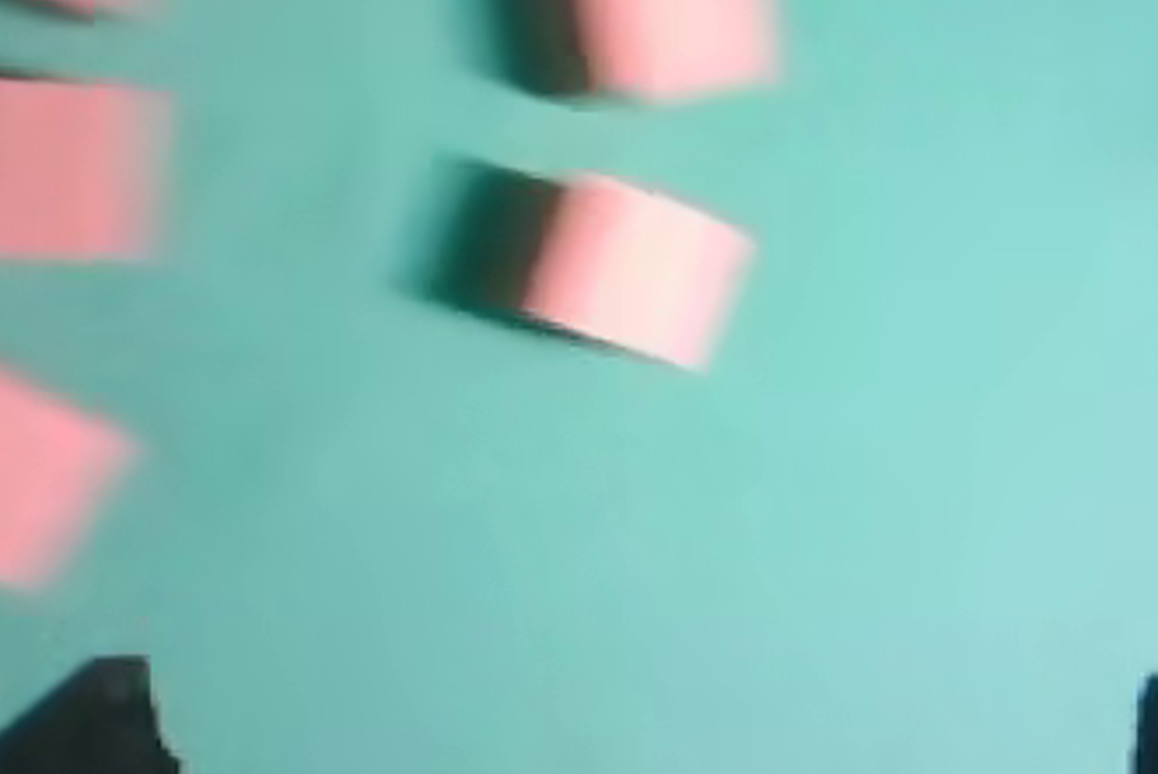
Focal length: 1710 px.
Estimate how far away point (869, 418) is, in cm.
39.5
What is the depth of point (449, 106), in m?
0.34
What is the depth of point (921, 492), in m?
0.40
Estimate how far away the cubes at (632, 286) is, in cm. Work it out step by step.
True size ≈ 3.0 cm
Endpoints: (612, 343), (664, 198)
Size in pixels = √((664 - 612)² + (343 - 198)²) = 154 px
Depth = focal length × true size / size in pixels = 1710 × 3.0 / 154 = 33.3 cm
